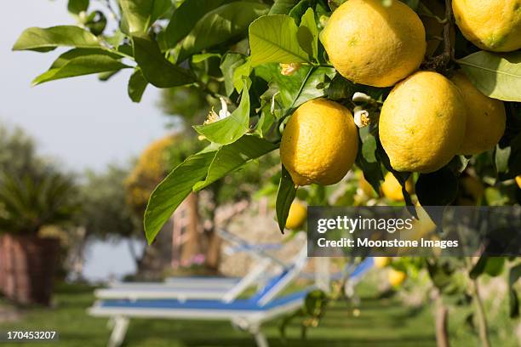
In camera coordinates, the green leaf at (x=81, y=65) has a depth of 883 millimetres.
The ripe lemon at (x=422, y=122) lies at roughly 804 millimetres from the camera.
Looking through the camera, the spot at (x=214, y=27) is about 879 millimetres away.
Along the camera's viewing axis, the spot at (x=366, y=72) is 807 millimetres out.
